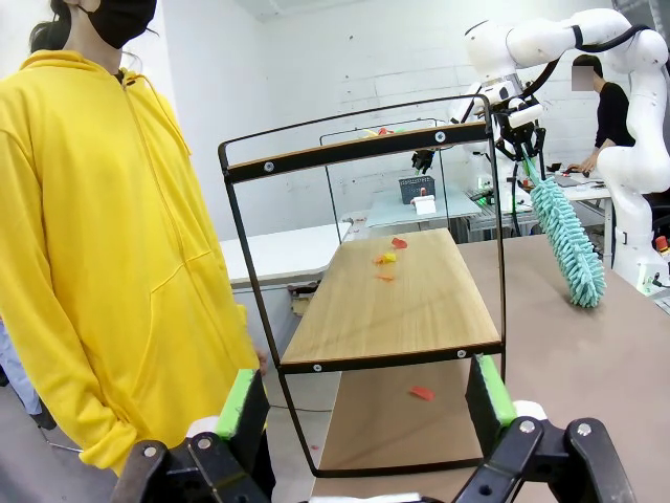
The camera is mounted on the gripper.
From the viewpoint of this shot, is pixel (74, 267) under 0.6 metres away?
yes
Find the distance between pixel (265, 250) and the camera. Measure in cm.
approx. 137.3 centimetres
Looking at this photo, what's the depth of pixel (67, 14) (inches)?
approx. 14.3 inches
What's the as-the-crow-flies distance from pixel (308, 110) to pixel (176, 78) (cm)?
approx. 169.2 centimetres
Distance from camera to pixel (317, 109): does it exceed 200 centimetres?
yes
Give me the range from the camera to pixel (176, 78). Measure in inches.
approx. 66.5 inches
